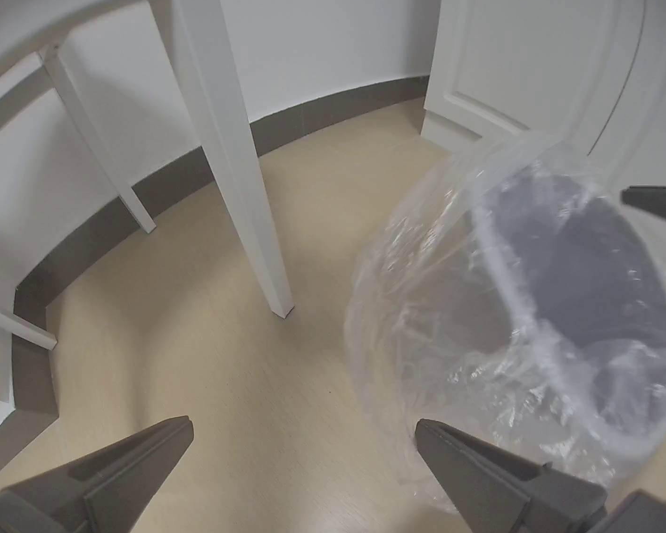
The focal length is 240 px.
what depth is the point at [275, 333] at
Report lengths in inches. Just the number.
13
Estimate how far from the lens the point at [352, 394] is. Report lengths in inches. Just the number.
11
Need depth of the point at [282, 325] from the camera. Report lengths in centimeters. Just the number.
33
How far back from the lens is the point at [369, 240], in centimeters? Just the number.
43
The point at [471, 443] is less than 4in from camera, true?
yes
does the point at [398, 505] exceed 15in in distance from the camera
no
